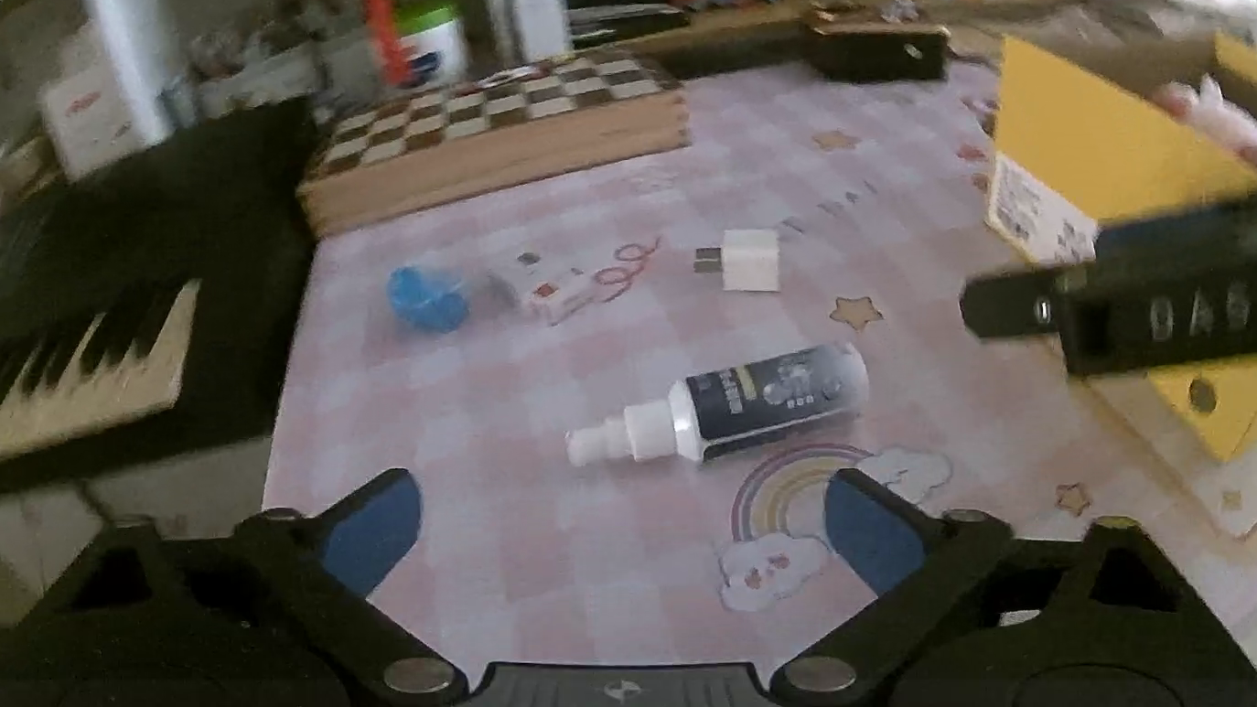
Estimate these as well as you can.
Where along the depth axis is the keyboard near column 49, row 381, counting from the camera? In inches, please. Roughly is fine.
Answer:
Estimated at 14 in.
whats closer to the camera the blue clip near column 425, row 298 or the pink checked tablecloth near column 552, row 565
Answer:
It looks like the pink checked tablecloth is nearer.
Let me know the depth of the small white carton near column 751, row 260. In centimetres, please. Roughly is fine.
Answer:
Maybe 34 cm.
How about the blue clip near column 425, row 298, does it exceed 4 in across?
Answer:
no
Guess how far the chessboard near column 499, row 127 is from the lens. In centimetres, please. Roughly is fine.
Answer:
46 cm.
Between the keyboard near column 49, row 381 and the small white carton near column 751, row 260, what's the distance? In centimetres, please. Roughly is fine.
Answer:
Close to 48 cm.
